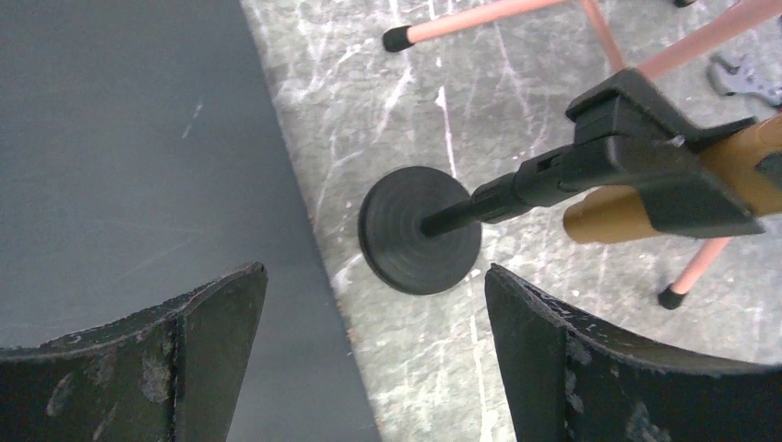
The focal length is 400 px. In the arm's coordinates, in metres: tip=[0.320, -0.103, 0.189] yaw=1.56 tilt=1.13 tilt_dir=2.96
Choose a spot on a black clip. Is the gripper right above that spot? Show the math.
Black clip: pixel (645, 138)
Where the gripper would land: (318, 287)
Error right in the picture: about 0.079 m
Error up in the picture: about 0.043 m
Picture right, in the arm's axes = (cos(yaw), sin(yaw)) = (cos(1.56), sin(1.56)) = (0.011, 1.000)
Picture up, in the arm's axes = (-sin(yaw), cos(yaw)) = (-1.000, 0.011)
Move = error right * picture right + error up * picture up = 0.079 * (0.011, 1.000) + 0.043 * (-1.000, 0.011) = (-0.042, 0.079) m
New position = tip + move = (0.320, -0.103) + (-0.042, 0.079) = (0.278, -0.024) m
Distance to move = sqrt((-0.042)^2 + 0.079^2) = 0.089 m
Lined up (within 0.02 m)? 0.089 >= 0.02, so no
